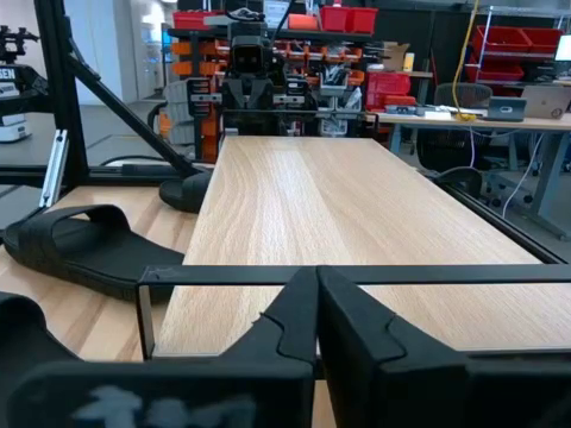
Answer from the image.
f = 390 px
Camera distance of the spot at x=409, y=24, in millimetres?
3489 mm

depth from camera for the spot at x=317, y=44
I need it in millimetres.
2075 mm

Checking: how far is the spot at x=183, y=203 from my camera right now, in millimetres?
620 mm

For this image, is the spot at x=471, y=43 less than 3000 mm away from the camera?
no

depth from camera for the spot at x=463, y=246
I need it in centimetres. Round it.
22 cm

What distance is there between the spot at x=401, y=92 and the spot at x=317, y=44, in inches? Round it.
25 in

